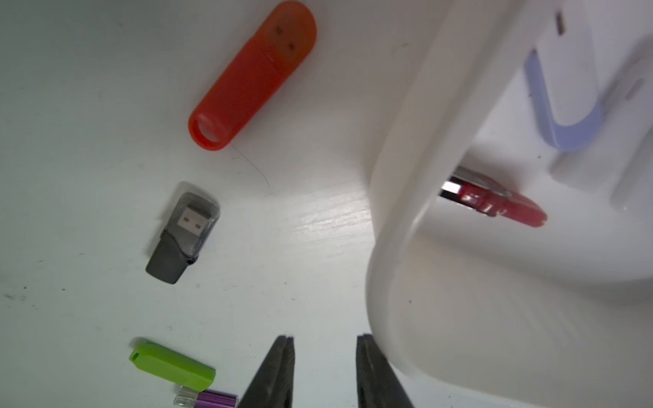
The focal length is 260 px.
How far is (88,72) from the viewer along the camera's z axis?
0.326ft

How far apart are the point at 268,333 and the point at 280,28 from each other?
167 mm

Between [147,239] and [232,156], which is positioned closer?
[232,156]

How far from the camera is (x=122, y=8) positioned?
90 millimetres

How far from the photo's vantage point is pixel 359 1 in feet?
0.30

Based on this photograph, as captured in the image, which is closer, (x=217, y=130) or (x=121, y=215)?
(x=217, y=130)

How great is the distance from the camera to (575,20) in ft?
0.30

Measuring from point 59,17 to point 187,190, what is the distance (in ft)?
0.23

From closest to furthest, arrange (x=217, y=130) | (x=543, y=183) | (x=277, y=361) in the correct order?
(x=277, y=361) → (x=217, y=130) → (x=543, y=183)

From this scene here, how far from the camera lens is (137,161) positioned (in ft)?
0.38

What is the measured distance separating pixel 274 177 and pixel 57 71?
0.295ft

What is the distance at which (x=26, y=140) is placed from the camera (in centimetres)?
11.1

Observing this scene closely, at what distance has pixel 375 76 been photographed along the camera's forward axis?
3.99 inches

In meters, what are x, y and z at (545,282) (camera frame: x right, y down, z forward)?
(0.132, 0.044, 0.154)

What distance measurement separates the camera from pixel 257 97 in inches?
3.82

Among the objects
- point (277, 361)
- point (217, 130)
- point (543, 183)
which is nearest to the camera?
point (277, 361)

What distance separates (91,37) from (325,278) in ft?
0.47

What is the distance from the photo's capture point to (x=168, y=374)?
7.28 inches

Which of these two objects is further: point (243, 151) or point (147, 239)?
point (147, 239)

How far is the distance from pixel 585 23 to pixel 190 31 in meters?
0.14

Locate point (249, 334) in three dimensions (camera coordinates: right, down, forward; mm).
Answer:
(-53, 84, 177)

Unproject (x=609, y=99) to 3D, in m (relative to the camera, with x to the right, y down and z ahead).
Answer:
(0.120, -0.041, 0.107)

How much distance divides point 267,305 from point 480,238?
0.428 feet
